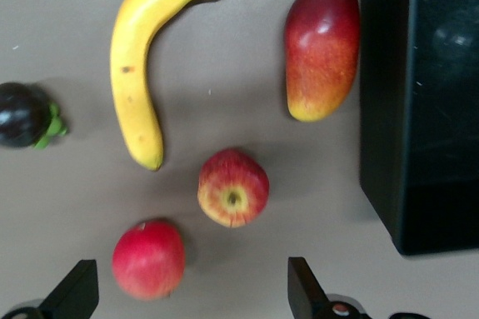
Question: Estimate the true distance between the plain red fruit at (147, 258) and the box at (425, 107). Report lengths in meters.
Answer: 0.320 m

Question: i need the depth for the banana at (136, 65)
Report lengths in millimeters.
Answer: 283 mm

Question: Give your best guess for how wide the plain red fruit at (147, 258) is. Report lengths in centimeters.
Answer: 7.6 cm

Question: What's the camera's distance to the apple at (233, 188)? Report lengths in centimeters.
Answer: 29.5 cm

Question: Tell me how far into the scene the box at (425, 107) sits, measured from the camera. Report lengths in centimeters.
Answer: 32.7 cm

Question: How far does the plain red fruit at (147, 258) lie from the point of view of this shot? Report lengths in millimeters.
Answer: 320 mm

